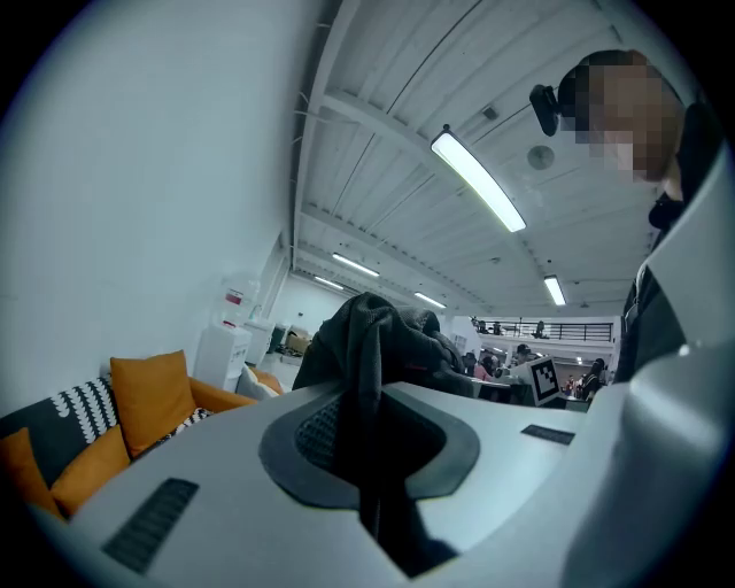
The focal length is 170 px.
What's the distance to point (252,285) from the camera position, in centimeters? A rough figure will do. 134
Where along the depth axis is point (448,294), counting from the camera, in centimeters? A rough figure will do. 429
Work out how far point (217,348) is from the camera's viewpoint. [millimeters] 1131
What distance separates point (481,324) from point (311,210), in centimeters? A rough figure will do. 561
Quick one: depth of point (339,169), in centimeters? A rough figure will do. 181
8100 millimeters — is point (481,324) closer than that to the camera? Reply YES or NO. YES.
